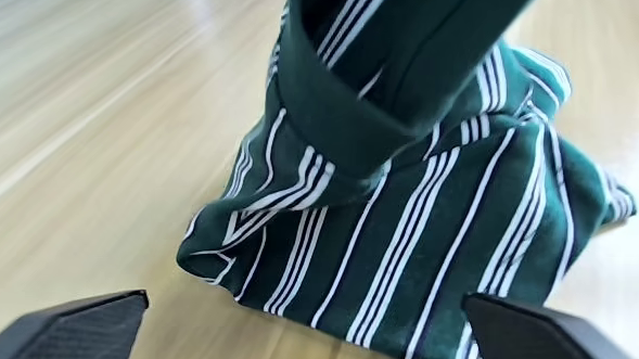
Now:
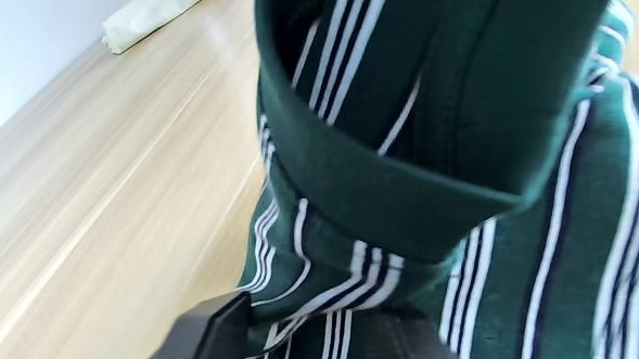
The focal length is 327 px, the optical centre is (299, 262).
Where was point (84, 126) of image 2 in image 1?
[44, 44]
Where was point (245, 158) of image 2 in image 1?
[242, 119]
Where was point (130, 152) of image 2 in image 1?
[107, 84]
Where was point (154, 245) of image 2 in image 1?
[139, 181]
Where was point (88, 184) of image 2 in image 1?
[52, 106]
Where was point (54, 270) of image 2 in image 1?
[11, 188]
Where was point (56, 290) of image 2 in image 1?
[15, 208]
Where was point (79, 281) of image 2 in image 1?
[45, 203]
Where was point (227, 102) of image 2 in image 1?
[222, 61]
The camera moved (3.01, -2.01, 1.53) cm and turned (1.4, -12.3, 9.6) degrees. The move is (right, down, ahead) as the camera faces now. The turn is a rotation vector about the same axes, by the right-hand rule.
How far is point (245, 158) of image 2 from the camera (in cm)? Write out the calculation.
Same point in image 1: (242, 119)
Lens distortion: small
With the camera's turn undone = (242, 119) rotated by (-1.4, 12.3, -9.6) degrees = (291, 137)
Disparity in x = 291 - 245 = 46 px
Pixels from centre = 291 - 299 = -8 px
Depth = (focal length × move right - pixels from centre × move ahead) / disparity = (327 × 3.01 - (-8) × 1.53) / 46 = (984.27 - (-12.24)) / 46 = 996.51 / 46 = 21.7 cm
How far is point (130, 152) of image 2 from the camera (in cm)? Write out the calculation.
Same point in image 1: (107, 84)
Lens distortion: small
With the camera's turn undone = (107, 84) rotated by (-1.4, 12.3, -9.6) degrees = (171, 136)
Disparity in x = 171 - 130 = 41 px
Pixels from centre = 171 - 299 = -128 px
Depth = (focal length × move right - pixels from centre × move ahead) / disparity = (327 × 3.01 - (-128) × 1.53) / 41 = (984.27 - (-195.84)) / 41 = 1180.11 / 41 = 28.8 cm
